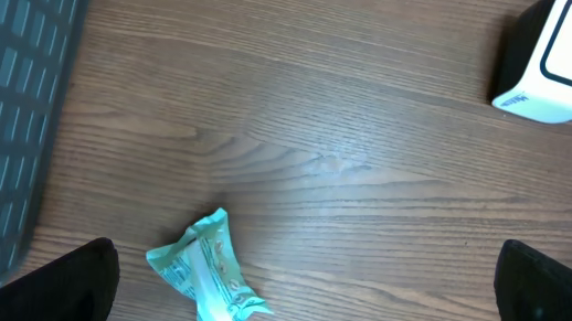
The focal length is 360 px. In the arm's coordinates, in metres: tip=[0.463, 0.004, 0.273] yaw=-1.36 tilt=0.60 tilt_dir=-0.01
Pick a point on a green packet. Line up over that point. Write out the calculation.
Green packet: pixel (196, 264)
Where the gripper would land: (260, 200)
Gap right in the image ≈ -0.056 m
Gap up in the image ≈ -0.053 m
Image right, in the arm's axes = (cos(yaw), sin(yaw)) = (cos(-1.36), sin(-1.36)) = (0.209, -0.978)
Image up, in the arm's axes = (-sin(yaw), cos(yaw)) = (0.978, 0.209)
Move = gap right * image right + gap up * image up = -0.056 * (0.209, -0.978) + (-0.053) * (0.978, 0.209) = (-0.064, 0.044) m
New position = tip + move = (0.463, 0.004) + (-0.064, 0.044) = (0.399, 0.048) m
Length of the move = sqrt((-0.064)^2 + 0.044^2) = 0.078 m
Already lined up (within 0.02 m)? 0.078 >= 0.02, so no
